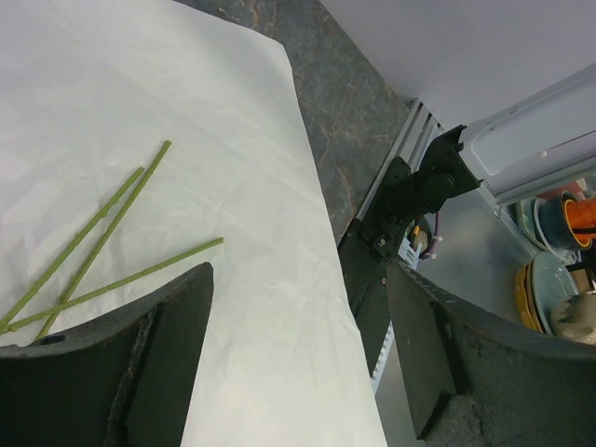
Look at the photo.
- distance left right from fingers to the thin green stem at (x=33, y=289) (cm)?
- Left 19.5 cm
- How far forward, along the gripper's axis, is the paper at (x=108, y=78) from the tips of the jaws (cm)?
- About 26.0 cm
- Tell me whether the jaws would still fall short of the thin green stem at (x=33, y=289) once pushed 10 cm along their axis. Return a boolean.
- False
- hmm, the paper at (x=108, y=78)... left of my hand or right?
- Left
